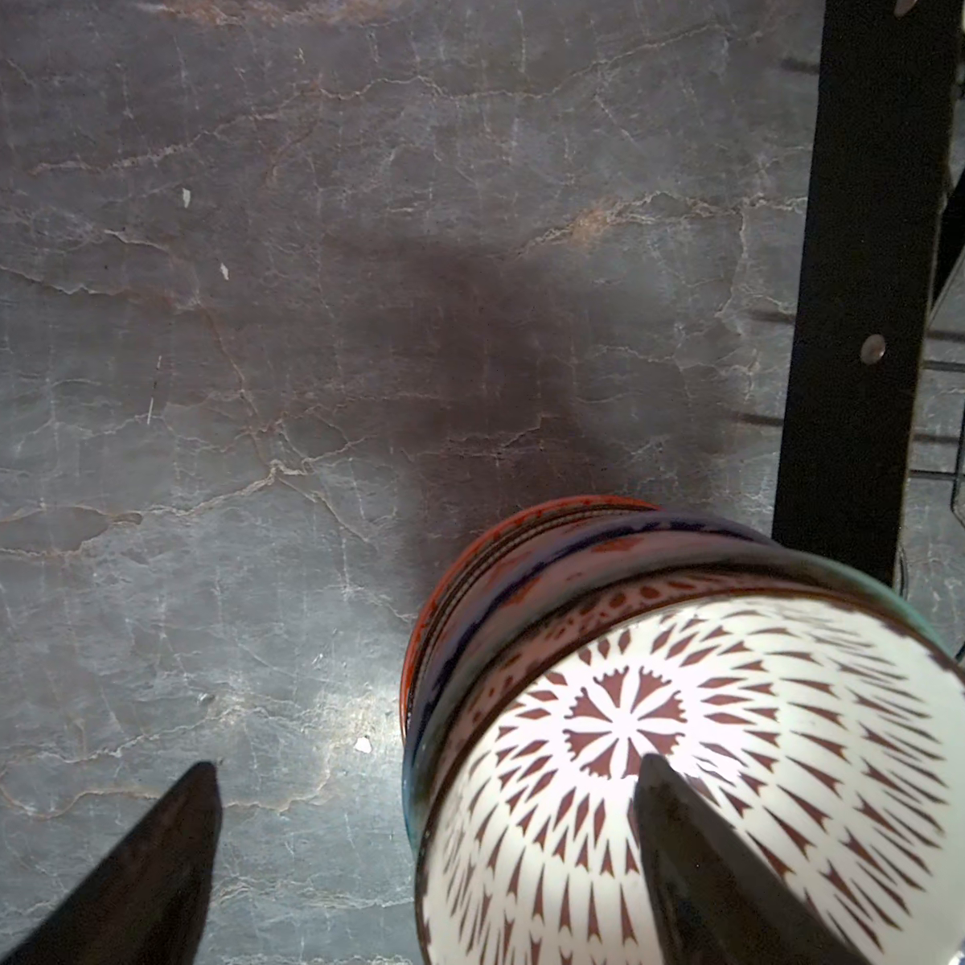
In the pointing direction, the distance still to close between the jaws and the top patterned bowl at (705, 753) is 3.7 centimeters.
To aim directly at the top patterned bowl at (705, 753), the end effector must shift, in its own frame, down.
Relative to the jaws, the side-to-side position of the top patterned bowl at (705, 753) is 7.6 centimeters to the right.
